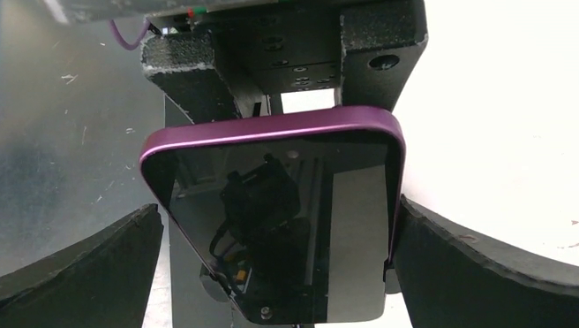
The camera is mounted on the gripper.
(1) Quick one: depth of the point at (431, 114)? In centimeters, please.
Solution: I'd estimate 37.7cm.
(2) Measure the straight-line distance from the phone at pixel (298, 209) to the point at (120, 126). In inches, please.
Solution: It's about 16.5in.
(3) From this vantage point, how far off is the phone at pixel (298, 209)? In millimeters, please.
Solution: Its depth is about 120mm.
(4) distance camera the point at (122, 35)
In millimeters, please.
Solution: Roughly 514mm.
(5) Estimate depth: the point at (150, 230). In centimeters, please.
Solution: It's roughly 13.4cm from the lens.
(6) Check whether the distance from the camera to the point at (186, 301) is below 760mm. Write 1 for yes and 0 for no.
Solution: 1
